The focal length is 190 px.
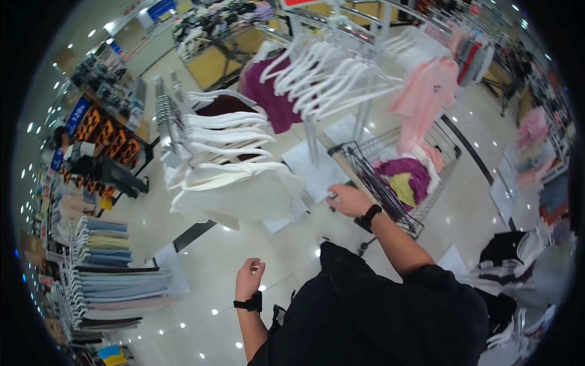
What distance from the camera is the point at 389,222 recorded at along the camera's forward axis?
1.400ft

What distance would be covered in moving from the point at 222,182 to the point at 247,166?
7.4 centimetres

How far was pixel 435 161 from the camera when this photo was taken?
1.033 metres

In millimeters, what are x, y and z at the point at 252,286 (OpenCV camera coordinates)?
(-129, 281, 478)

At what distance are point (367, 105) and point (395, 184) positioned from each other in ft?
2.371

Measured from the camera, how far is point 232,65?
1963 millimetres

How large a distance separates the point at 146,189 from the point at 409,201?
2.825m

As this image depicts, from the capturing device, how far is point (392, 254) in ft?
1.356

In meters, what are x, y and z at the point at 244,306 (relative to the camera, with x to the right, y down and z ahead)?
(-0.145, 0.326, 0.433)

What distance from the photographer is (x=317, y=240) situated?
150.3 centimetres

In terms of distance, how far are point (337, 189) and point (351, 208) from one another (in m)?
0.082

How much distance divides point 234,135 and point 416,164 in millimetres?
1008

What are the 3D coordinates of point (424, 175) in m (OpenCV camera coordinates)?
(0.715, -0.073, 0.873)

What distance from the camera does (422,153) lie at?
3.194ft

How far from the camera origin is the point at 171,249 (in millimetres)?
1610

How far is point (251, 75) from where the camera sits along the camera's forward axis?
0.854 metres

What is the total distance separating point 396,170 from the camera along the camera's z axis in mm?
882
